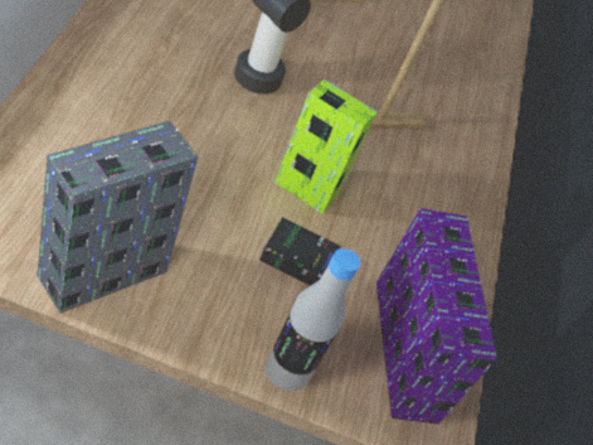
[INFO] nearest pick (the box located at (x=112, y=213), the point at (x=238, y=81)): The box located at (x=112, y=213).
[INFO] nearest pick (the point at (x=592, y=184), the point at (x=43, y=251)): The point at (x=43, y=251).
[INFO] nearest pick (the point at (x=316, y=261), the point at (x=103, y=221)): The point at (x=103, y=221).
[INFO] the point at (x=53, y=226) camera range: 951 mm.
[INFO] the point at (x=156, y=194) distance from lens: 966 mm.
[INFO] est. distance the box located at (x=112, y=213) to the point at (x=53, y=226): 73 mm.
